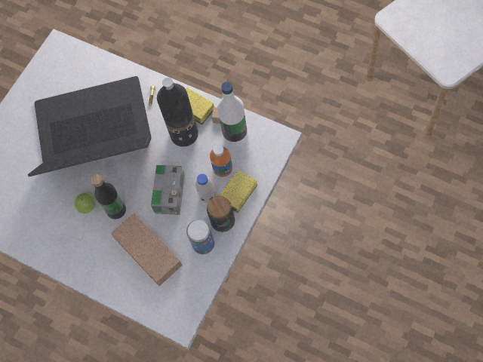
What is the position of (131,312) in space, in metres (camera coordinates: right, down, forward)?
(-0.310, 0.371, 2.036)

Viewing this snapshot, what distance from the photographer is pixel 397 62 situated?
10.923 feet

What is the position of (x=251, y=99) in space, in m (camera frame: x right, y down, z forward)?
(0.047, -0.372, 3.307)

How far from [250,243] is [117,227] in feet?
3.380

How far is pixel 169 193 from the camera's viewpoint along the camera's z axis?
209.9 cm

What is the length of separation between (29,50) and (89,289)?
5.966ft

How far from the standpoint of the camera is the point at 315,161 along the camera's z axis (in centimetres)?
316.1

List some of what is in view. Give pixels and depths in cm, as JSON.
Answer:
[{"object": "bottle", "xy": [177, 113], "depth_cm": 203.9}, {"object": "can", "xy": [200, 236], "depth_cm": 198.2}]

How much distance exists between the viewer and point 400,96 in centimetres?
325.9

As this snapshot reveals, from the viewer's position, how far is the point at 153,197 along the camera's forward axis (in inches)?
82.58

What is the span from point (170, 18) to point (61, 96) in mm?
1326

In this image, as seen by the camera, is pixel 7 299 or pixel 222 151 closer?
pixel 222 151

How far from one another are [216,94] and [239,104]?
1.312 m

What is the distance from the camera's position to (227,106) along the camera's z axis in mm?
2017

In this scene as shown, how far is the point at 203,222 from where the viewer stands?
6.551 feet

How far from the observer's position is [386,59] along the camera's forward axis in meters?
3.338

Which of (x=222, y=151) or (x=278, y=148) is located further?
(x=278, y=148)

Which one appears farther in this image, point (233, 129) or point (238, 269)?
point (238, 269)
